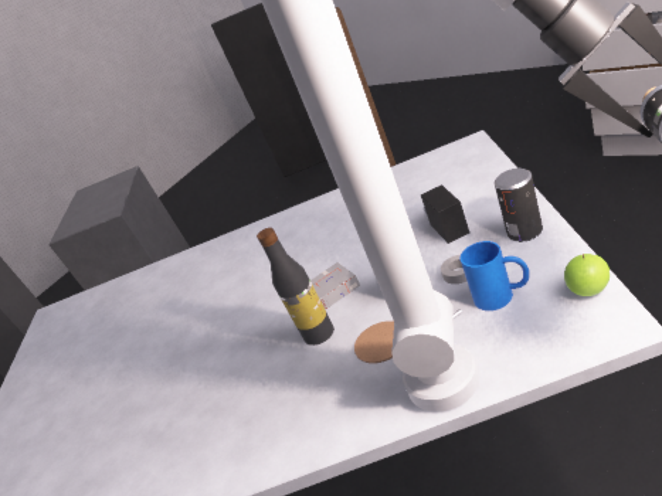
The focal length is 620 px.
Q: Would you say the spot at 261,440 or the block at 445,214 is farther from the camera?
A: The block at 445,214.
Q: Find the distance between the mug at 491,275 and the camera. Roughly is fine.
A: About 97 cm.
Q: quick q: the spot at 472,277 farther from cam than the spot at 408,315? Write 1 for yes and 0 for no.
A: 1
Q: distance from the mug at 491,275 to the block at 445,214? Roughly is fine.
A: About 23 cm.
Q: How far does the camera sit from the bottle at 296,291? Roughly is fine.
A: About 104 cm.
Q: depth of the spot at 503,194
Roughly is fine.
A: About 107 cm.
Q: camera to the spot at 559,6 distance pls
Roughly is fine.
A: About 60 cm.
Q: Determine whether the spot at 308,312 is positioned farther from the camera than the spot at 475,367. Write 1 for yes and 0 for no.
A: 1
